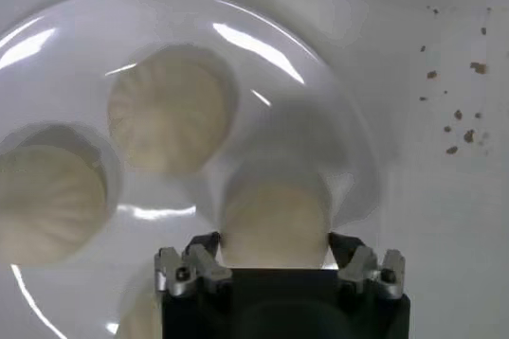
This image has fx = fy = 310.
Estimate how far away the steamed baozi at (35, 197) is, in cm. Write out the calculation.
Physical size ≈ 7.6 cm
Endpoints: (35, 146), (35, 264)
Apparent size = 264 - 146 = 118 px
Depth = focal length * physical size / apparent size = 310 * 7.6 / 118 = 20.0 cm
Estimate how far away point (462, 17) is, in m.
0.249
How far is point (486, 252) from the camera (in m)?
0.267
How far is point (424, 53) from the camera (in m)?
0.248
